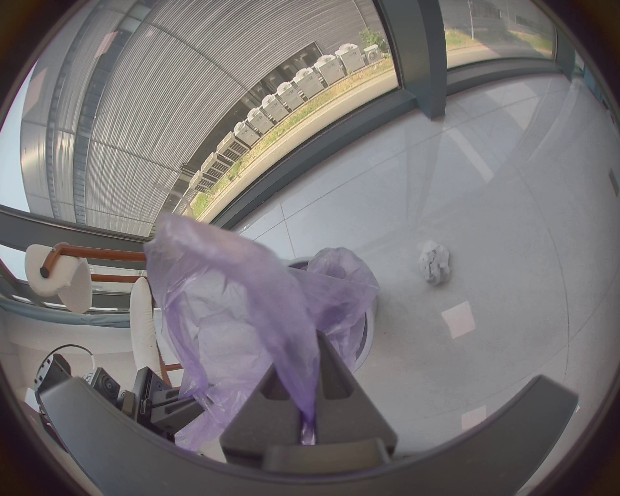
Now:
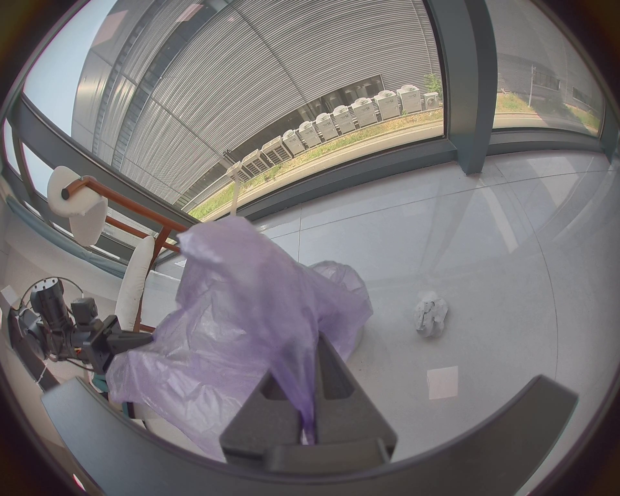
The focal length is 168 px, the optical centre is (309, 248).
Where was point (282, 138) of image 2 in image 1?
[233, 133]
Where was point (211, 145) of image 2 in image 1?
[166, 164]
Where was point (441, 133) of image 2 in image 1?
[395, 84]
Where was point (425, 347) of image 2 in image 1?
[437, 293]
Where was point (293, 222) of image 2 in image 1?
[273, 214]
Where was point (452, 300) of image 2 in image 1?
[450, 243]
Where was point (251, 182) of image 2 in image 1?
[217, 187]
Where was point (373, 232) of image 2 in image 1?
[355, 200]
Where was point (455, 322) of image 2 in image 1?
[458, 262]
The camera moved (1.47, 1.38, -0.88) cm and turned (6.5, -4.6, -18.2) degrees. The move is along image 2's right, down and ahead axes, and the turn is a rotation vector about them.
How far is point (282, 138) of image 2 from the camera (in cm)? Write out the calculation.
Same point in image 1: (233, 133)
Lens distortion: too large to triangulate
Depth ≈ 52.0 cm
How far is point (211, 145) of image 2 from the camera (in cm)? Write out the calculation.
Same point in image 1: (166, 164)
Lens distortion: too large to triangulate
Depth ≈ 52.0 cm
